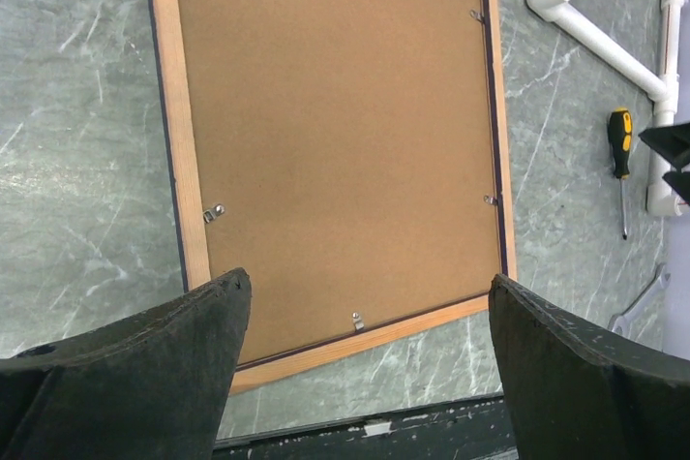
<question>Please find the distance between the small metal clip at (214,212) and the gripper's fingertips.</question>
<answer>Approx. 0.192 meters</answer>
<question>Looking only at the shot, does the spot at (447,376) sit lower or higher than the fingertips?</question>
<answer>Lower</answer>
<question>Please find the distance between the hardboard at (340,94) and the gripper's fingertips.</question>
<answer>Approx. 0.248 meters</answer>
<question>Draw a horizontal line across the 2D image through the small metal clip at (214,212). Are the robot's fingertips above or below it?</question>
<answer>Below</answer>
